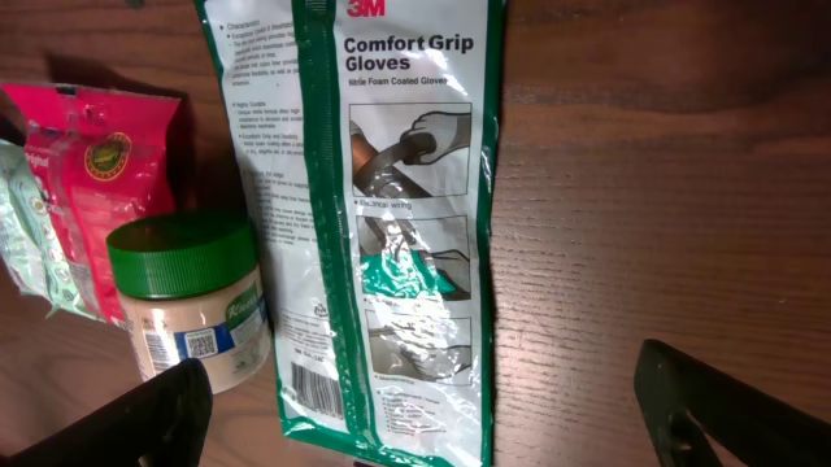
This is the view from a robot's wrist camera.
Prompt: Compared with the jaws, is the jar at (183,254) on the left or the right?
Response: left

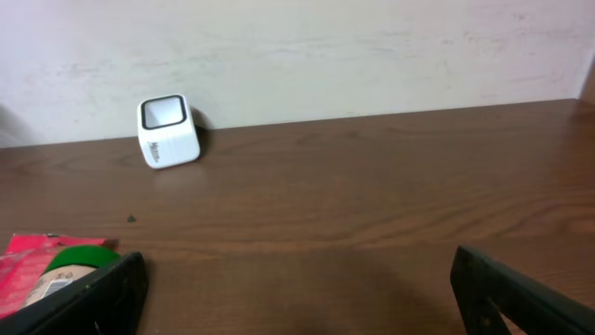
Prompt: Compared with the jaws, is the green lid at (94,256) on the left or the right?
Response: left

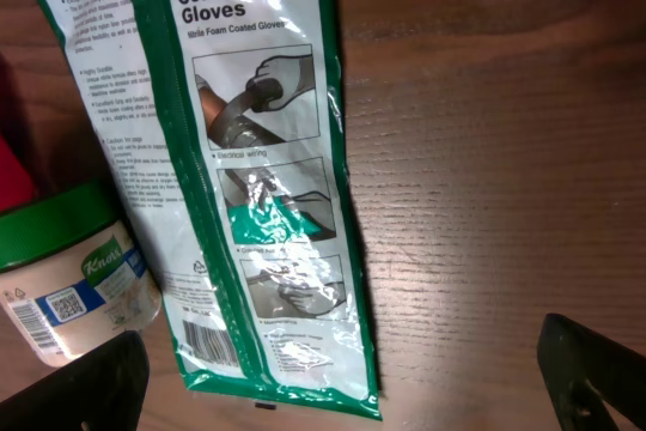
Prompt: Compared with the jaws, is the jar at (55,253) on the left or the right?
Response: left

